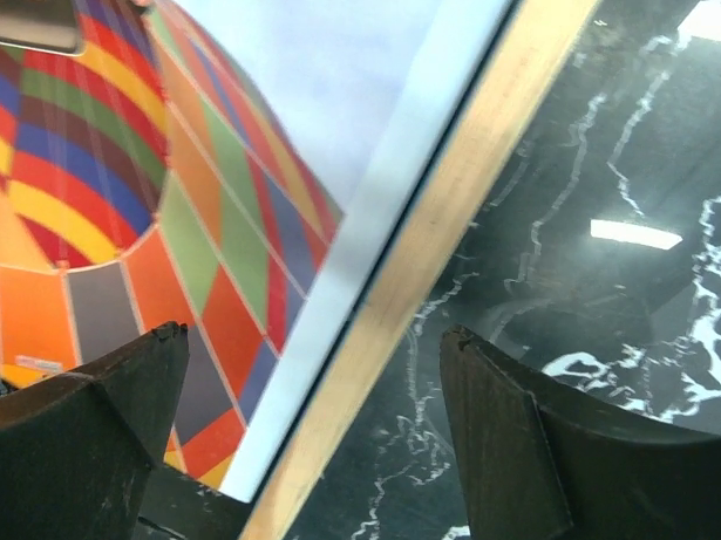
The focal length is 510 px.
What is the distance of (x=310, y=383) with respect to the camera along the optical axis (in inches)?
8.36

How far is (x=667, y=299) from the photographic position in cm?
17.6

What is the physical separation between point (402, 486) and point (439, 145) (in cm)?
15.5

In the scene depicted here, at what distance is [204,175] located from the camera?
0.604 ft

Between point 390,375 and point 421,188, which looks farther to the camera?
point 390,375

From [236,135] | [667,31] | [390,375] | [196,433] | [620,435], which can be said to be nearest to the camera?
[620,435]

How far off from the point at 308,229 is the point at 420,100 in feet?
0.19

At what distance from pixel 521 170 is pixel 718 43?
2.37 inches

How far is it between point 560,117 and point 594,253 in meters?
0.05

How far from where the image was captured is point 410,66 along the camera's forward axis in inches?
6.22

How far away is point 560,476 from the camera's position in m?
0.07

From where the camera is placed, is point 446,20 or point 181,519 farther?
point 181,519

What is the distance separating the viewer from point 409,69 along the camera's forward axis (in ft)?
0.52

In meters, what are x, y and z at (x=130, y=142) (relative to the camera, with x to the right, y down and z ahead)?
(-0.085, -0.047, 0.184)

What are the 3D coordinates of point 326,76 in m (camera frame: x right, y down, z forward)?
(-0.011, -0.062, 0.163)

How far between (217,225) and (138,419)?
97mm

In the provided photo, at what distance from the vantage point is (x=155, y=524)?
0.28m

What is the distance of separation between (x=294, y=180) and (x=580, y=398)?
0.395ft

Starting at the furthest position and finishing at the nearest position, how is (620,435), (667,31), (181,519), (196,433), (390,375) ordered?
(181,519) > (196,433) > (390,375) > (667,31) > (620,435)

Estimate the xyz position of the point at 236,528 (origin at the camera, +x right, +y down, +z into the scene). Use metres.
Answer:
(-0.067, 0.140, 0.269)

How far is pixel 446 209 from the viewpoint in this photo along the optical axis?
0.540ft

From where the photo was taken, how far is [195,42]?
166mm

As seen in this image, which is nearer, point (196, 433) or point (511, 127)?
point (511, 127)
